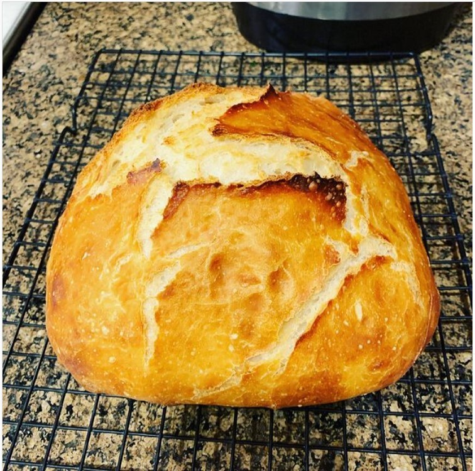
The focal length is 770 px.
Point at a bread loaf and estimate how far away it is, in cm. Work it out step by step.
Pixel: (238, 256)
Opposite edges: (49, 256), (426, 256)
Apparent size = 426 - 49 = 377 px
Actual size ≈ 21.5 cm
Depth = focal length · actual size / apparent size = 770 · 21.5 / 377 = 43.9 cm
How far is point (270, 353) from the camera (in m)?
0.43
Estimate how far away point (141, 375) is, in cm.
43.1
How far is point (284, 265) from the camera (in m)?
0.43
